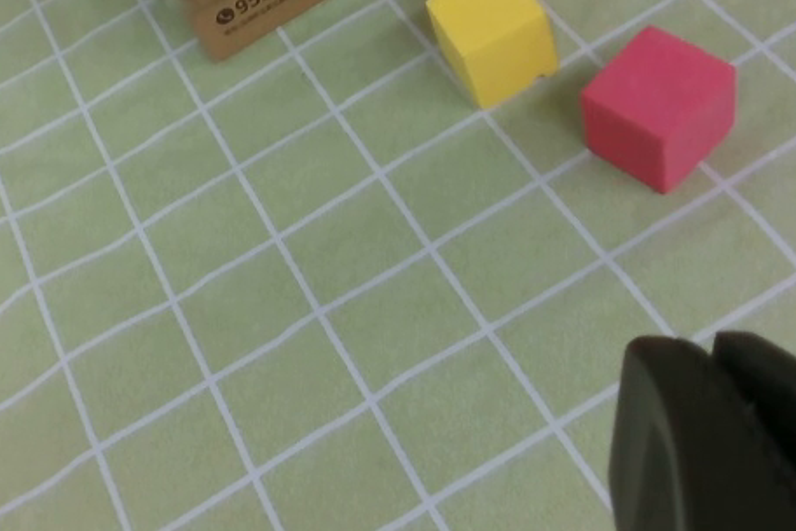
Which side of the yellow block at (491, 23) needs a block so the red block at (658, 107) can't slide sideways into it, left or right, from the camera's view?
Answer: right
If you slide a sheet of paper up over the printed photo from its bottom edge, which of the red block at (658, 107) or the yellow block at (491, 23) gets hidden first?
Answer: the red block
